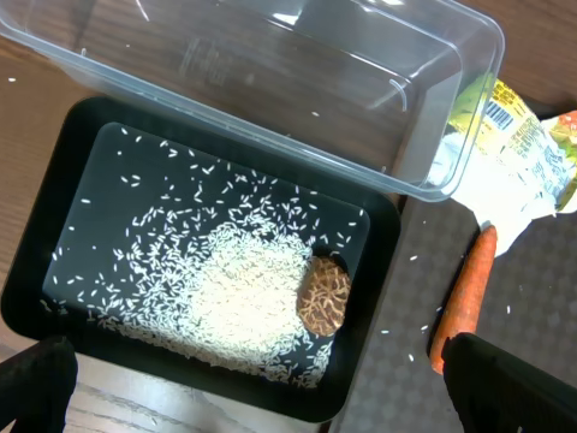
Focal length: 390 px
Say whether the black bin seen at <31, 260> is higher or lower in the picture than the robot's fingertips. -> higher
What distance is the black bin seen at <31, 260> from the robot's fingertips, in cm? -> about 27.5 centimeters
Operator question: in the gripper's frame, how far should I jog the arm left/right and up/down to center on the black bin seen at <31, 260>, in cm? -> 18.0 centimeters left / 9.2 centimeters down
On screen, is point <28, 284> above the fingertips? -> yes
